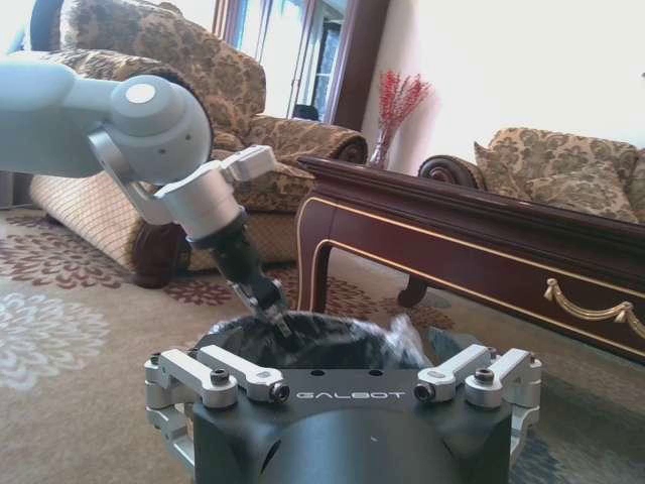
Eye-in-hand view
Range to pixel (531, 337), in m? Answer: 1.56m
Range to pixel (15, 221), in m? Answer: 1.59m
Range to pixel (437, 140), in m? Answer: 2.97m
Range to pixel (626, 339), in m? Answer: 0.65m
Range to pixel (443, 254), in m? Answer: 0.83m
